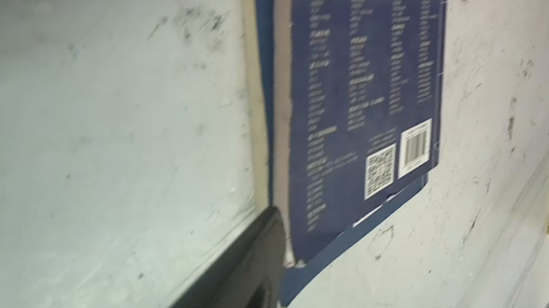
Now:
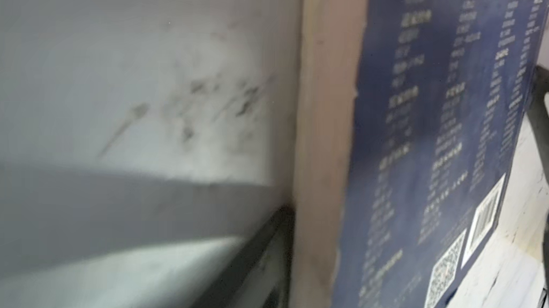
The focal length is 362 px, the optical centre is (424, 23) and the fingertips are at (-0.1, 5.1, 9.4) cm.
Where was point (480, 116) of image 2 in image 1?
[386, 63]
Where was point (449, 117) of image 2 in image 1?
[357, 55]
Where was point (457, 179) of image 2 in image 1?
[374, 99]
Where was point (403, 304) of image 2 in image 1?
[343, 167]
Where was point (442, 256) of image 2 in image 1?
[375, 153]
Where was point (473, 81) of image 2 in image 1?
[373, 38]
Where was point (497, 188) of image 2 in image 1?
[424, 127]
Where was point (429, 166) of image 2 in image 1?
[347, 80]
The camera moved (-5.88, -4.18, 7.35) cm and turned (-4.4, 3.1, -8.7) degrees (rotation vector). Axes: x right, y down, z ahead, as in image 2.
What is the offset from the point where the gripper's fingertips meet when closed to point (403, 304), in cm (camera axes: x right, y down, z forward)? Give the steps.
Same point in image 1: (343, 167)
Lens distortion: small
Without the rotation = (343, 167) rotated by (4.4, -3.1, 8.7) degrees = (306, 123)
Parallax in y = 123 - 304 = -181 px
Pixels from centre = 123 - 23 = 100 px
Depth = (focal length * move down - pixels from centre * move ahead) / parallax = (362 * (-4.18) - 100 * 7.35) / (-181) = (-1513.16 - 735) / (-181) = -2248.16 / (-181) = 12.4 cm
Right of the camera: about -0.7 cm
Down from the camera: about 9.0 cm
Offset = (right, down, depth) - fingertips = (-0.7, 9.0, 12.4) - (-0.1, 5.1, 9.4) = (-0.6, 3.9, 3.0) cm
Is that point where the fingertips would close? no
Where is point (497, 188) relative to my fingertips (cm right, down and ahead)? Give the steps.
Same point in image 1: (424, 127)
Lens distortion: small
Without the rotation = (424, 127) rotated by (4.4, -3.1, 8.7) degrees = (391, 95)
Parallax in x = 391 - 497 = -106 px
Pixels from centre = 391 - 424 = -33 px
Depth = (focal length * move right - pixels from centre * move ahead) / parallax = (362 * (-5.88) - (-33) * 7.35) / (-106) = (-2128.56 - (-242.55)) / (-106) = -1886.01 / (-106) = 17.8 cm
Right of the camera: about 3.6 cm
Down from the camera: about 7.6 cm
Offset = (right, down, depth) - fingertips = (3.6, 7.6, 17.8) - (-0.1, 5.1, 9.4) = (3.7, 2.5, 8.4) cm
Is that point where the fingertips would close? no
